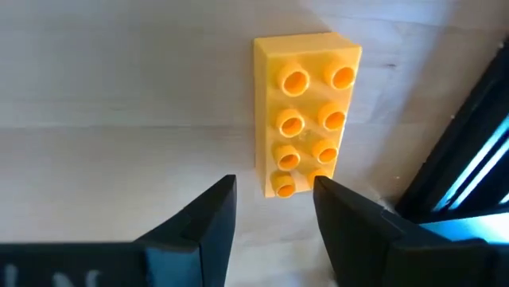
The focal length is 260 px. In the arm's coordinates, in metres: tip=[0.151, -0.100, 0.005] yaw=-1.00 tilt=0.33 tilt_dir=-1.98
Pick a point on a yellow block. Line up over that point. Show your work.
Yellow block: pixel (306, 104)
Spot straight below the gripper: (277, 182)
Offset right in the picture ≈ 0.010 m
Offset up in the picture ≈ 0.035 m
Picture right, in the arm's axes = (cos(yaw), sin(yaw)) = (cos(-1.00), sin(-1.00)) = (0.540, -0.841)
Picture up, in the arm's axes = (-sin(yaw), cos(yaw)) = (0.841, 0.540)
Move = offset right × picture right + offset up × picture up = 0.010 × (0.540, -0.841) + 0.035 × (0.841, 0.540) = (0.035, 0.010) m
Goal = tip + move = (0.151, -0.100) + (0.035, 0.010) = (0.186, -0.090) m
Length of the move = √(0.035² + 0.010²) = 0.036 m
Lined up to begin with (within 0.02 m)? 0.036 ≥ 0.02, so no
